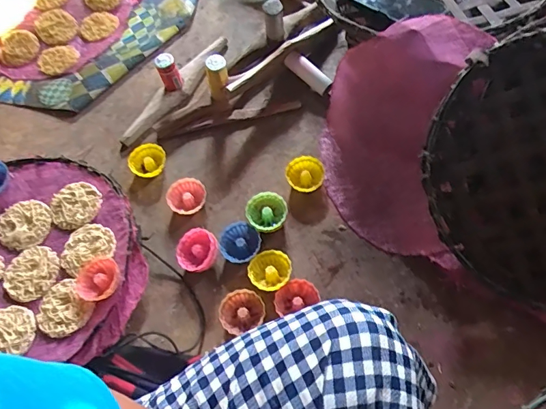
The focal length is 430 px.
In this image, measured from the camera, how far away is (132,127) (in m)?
0.766

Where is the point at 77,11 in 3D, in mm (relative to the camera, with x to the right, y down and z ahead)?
(-412, -407, 916)

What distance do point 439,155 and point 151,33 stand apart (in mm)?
619

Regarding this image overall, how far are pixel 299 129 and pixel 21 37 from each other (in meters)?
0.587

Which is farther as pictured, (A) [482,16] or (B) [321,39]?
(B) [321,39]

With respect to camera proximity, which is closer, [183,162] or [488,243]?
[488,243]

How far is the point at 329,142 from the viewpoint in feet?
2.407

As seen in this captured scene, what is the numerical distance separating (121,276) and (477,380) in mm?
490

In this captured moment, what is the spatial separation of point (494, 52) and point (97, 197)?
0.597 meters

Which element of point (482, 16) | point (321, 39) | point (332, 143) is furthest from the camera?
point (321, 39)

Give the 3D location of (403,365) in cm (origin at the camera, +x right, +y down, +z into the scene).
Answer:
(12.4, 15.3, 40.2)

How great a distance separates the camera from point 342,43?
828 millimetres

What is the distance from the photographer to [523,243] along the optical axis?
540 millimetres

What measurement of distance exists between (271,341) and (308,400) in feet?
0.227

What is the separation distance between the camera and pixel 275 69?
77.9 centimetres

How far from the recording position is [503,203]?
55.0 cm

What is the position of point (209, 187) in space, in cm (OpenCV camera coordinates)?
(-10.7, -2.8, 72.7)

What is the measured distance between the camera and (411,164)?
2.177 feet

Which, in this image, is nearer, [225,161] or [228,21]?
[225,161]

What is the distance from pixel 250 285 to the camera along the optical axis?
614 millimetres

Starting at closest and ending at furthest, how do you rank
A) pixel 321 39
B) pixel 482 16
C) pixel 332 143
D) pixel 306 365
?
pixel 306 365
pixel 482 16
pixel 332 143
pixel 321 39

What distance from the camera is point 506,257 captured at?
54.3 cm

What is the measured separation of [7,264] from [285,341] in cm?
46.4
